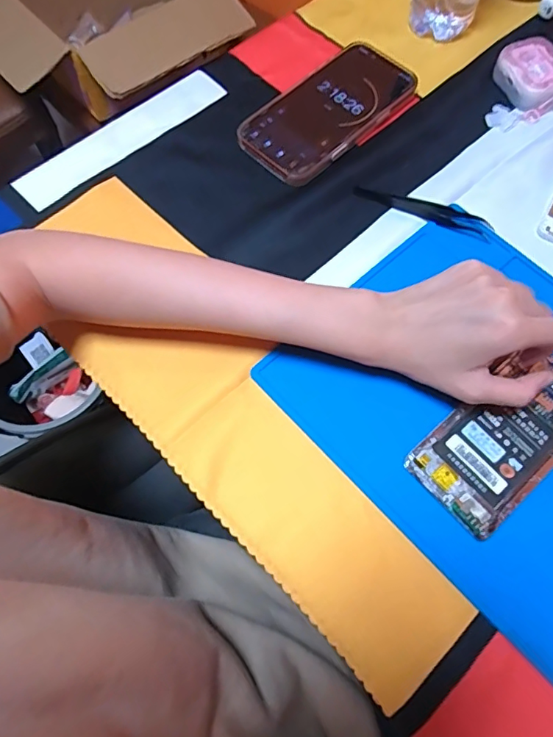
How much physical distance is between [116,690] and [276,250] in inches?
12.16

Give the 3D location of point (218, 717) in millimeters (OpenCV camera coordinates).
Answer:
(-40, 245, 334)

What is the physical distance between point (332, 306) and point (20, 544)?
236 mm

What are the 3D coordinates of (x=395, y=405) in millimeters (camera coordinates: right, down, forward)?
(84, 26, 338)

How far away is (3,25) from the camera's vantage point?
84.1 centimetres

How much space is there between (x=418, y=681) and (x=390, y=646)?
0.077 feet

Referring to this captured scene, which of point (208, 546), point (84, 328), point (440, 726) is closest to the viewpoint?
point (440, 726)

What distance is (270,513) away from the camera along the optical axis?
31.5 centimetres

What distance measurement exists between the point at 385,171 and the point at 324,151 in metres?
0.055

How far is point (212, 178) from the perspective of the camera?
433 millimetres

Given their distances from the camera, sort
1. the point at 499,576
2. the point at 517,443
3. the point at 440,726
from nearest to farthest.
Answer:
1. the point at 440,726
2. the point at 499,576
3. the point at 517,443

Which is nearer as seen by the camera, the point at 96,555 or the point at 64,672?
the point at 64,672

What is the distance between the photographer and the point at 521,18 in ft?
1.676

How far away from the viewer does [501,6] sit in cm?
51.2

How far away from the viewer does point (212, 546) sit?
18.71 inches

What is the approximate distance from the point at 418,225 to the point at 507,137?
13.5 cm

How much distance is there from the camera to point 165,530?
17.95 inches

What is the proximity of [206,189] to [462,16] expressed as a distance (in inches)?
11.99

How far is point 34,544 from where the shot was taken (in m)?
0.295

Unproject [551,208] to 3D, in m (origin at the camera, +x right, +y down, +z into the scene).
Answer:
(0.229, -0.133, 0.407)

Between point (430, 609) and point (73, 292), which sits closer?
point (430, 609)

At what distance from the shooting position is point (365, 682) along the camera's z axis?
27.9cm

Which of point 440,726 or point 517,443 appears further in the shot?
point 517,443
